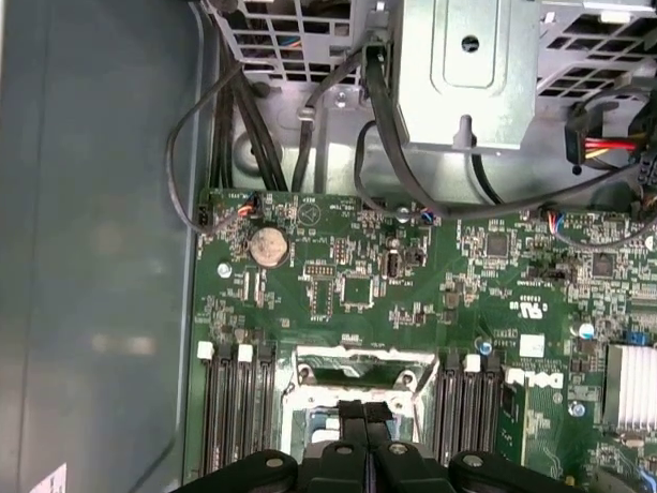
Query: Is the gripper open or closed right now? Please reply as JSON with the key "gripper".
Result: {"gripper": "closed"}
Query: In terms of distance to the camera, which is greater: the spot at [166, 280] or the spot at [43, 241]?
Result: The spot at [166, 280].
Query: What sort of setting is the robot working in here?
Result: Inside an opened computer case
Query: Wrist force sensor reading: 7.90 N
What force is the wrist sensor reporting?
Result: 7.90 N
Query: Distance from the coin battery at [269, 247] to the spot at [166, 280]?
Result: 5.3 centimetres.
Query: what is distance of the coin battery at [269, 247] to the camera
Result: 22.4 centimetres.
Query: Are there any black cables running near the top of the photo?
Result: Yes, several black cables.
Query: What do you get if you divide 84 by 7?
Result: Dividing 84 by 7 gives 12.
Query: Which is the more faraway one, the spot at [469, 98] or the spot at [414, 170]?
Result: The spot at [414, 170].
